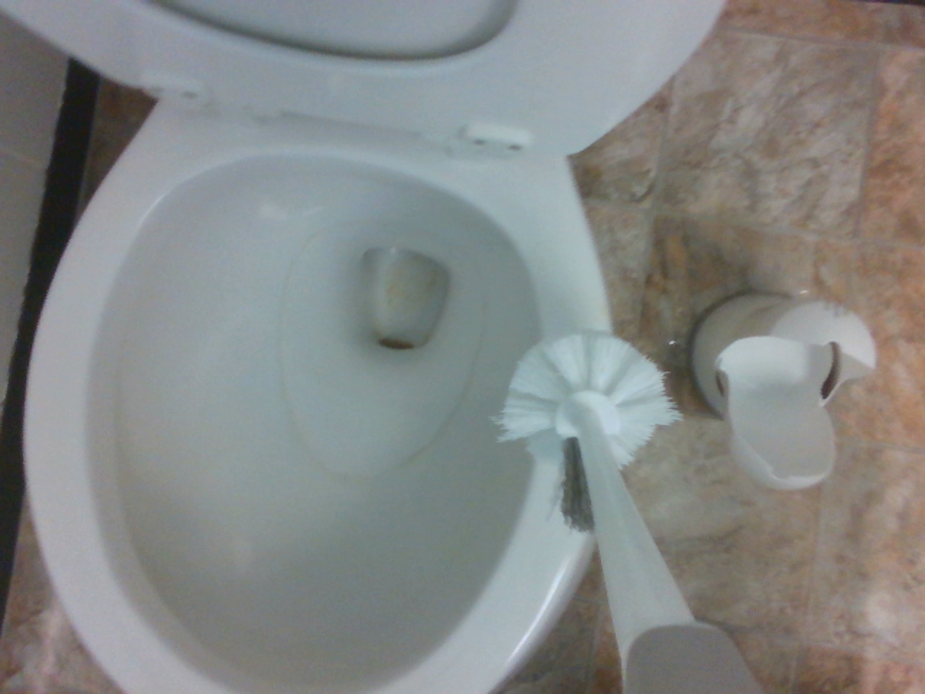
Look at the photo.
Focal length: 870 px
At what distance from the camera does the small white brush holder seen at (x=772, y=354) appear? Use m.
0.722 m

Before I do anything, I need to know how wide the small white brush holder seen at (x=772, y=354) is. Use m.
0.138 m

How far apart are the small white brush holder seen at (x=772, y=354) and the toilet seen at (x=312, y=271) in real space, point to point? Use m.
0.380 m

